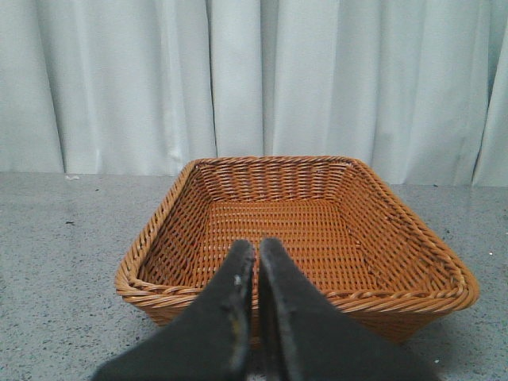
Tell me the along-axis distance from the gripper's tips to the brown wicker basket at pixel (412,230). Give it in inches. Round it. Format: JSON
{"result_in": 8}

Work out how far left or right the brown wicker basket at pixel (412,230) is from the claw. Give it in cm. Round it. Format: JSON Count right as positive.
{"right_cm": 14}

